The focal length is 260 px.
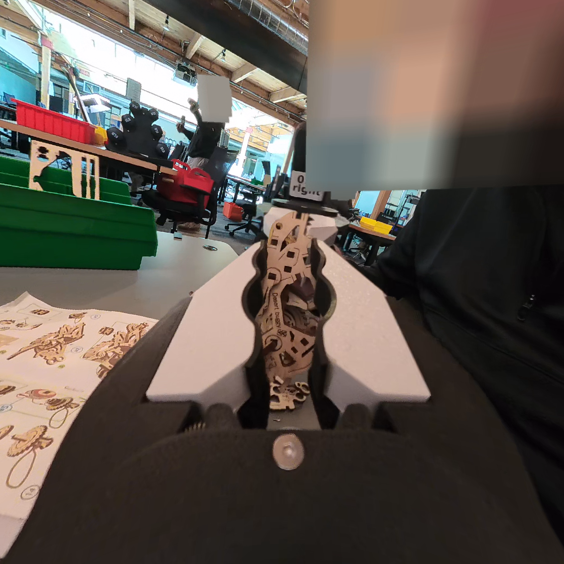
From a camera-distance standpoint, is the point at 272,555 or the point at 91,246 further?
the point at 91,246

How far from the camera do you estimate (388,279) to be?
16.84 inches

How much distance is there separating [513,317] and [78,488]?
11.92 inches

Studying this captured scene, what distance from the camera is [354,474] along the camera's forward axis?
0.05m

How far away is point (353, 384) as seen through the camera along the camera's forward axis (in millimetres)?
66

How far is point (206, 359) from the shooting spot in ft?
0.24

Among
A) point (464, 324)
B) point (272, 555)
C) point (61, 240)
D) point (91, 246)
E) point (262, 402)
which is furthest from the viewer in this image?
point (91, 246)

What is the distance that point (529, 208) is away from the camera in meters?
0.23

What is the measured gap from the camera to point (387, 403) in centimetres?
6.2

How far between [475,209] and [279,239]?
256 mm

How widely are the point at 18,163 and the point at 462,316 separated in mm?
669

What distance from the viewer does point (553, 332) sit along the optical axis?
0.21 metres

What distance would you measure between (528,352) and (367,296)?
0.22 metres

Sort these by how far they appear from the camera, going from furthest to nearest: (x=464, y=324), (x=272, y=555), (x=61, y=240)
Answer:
(x=61, y=240)
(x=464, y=324)
(x=272, y=555)

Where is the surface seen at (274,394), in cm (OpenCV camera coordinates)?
(-0.6, 10.6, 25.5)

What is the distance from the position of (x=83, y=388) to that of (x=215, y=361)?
0.643ft

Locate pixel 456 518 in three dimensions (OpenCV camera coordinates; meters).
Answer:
(0.028, 0.037, 0.042)

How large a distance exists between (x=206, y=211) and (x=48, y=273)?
189.6 cm

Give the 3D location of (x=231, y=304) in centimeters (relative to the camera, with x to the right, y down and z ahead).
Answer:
(-1.7, 0.8, 9.1)

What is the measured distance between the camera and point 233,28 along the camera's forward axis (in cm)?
332.4

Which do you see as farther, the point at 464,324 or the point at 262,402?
the point at 464,324

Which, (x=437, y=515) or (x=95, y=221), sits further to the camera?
(x=95, y=221)

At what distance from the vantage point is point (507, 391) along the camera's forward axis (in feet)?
0.70
